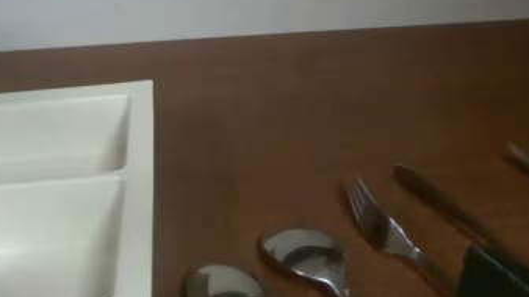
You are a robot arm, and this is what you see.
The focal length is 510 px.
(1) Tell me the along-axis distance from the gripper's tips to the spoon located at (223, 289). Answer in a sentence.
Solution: The remaining forward travel before the fingers are even with the spoon located at (223, 289) is 14.8cm.
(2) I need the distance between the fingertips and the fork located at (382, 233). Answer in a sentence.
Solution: The fork located at (382, 233) is located 26.5cm from the end effector's fingertips.
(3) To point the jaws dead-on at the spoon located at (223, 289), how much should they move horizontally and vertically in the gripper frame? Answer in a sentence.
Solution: Centering the claw on the spoon located at (223, 289) means moving it 0.7cm right and 16.3cm down.
